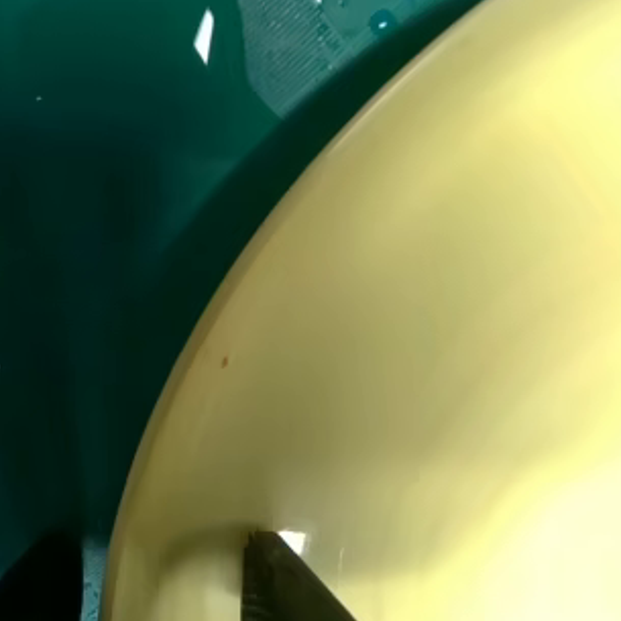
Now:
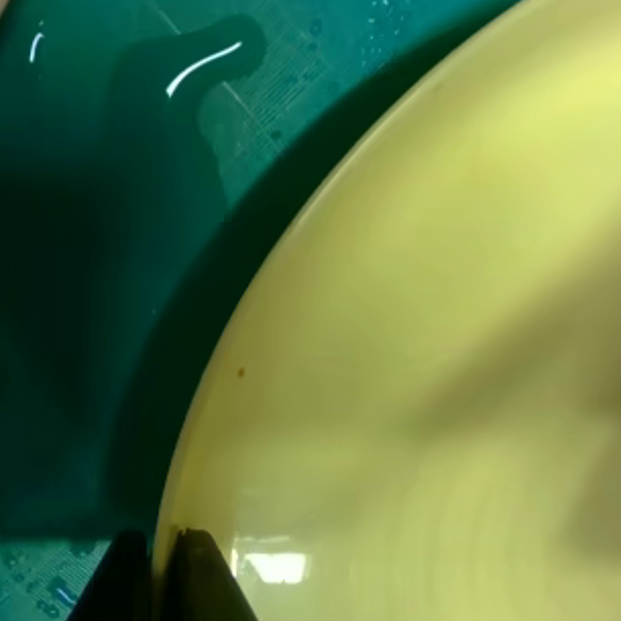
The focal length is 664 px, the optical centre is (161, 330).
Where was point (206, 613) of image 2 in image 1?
on the gripper
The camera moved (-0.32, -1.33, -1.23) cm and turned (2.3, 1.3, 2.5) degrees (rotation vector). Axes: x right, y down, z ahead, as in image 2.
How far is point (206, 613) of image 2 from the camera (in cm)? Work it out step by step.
Match in image 1: it moves with the camera, so can't triangulate
Depth by eye ≈ 6.8 cm
